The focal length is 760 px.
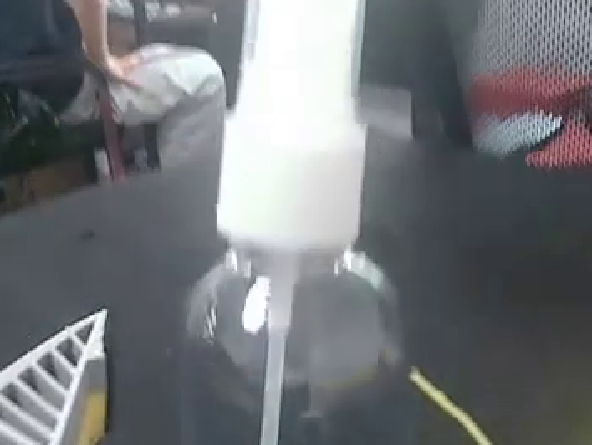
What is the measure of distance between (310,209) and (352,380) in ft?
0.093

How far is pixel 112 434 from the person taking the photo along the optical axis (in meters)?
0.259

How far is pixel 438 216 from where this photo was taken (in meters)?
0.439

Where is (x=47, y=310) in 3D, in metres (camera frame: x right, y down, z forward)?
(-0.113, 0.040, 0.338)

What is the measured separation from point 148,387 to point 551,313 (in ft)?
0.566

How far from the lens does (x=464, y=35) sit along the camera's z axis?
1.579ft

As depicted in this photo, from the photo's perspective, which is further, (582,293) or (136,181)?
(136,181)

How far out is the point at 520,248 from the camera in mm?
401

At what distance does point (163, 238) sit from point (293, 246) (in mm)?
306

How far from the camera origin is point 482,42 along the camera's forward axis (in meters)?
0.479

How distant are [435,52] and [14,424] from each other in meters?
0.438

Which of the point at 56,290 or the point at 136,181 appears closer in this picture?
the point at 56,290

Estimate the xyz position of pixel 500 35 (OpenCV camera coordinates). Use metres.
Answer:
(0.121, -0.112, 0.471)

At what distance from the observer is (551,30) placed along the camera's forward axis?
455 mm

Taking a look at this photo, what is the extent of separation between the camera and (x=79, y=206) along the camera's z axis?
0.459 metres

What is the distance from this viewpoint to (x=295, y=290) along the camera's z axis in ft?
0.388

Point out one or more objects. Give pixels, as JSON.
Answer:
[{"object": "topped bottle", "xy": [295, 390]}]
